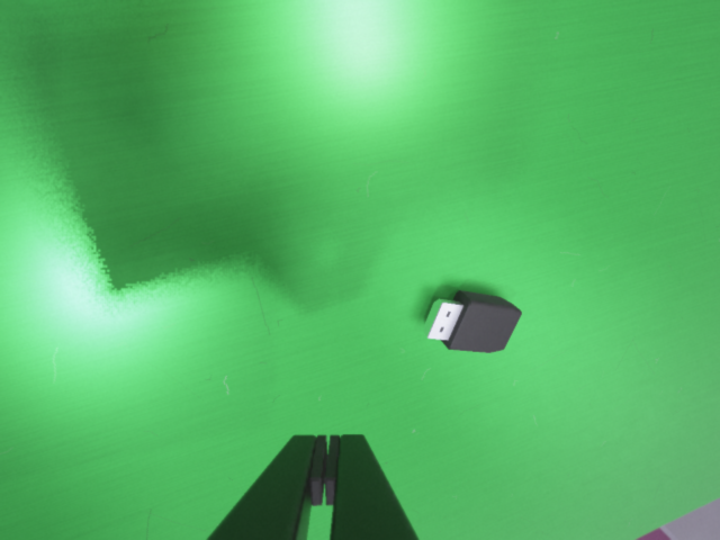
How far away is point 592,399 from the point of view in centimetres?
21.6

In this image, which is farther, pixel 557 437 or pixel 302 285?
pixel 557 437

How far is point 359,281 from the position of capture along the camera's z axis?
14.2cm

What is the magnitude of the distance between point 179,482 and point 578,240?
167 mm

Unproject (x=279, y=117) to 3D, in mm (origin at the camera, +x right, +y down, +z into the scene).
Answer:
(-20, -38, 112)

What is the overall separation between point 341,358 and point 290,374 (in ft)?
0.059

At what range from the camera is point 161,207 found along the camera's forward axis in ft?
0.369

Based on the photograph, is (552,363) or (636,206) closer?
(636,206)

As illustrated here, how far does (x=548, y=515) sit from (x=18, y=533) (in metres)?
0.250

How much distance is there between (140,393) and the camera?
5.26 inches

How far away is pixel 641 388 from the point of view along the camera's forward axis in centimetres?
22.7

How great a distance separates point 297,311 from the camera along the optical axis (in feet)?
0.456

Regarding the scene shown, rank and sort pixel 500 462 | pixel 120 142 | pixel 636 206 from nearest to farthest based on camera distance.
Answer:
pixel 120 142, pixel 636 206, pixel 500 462

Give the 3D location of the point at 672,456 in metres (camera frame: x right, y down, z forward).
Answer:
(0.191, 0.114, 0.273)

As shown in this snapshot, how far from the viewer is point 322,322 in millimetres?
144

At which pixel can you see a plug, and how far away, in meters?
[473, 322], 0.153 meters

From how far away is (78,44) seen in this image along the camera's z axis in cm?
9.3

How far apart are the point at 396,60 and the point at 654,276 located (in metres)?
0.149
